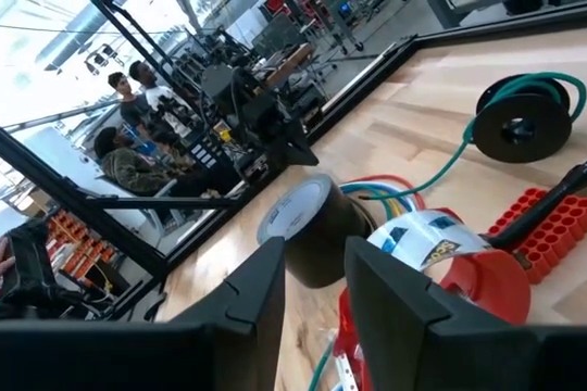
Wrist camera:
Reaching the small black spool @ <522, 125> means the fingers travel 18.8 cm right, 0.6 cm up and 19.6 cm forward.
The approach-axis offset between the TCP and the white roll is 7.8 cm.
The lateral correction needed for the white roll is to the right.
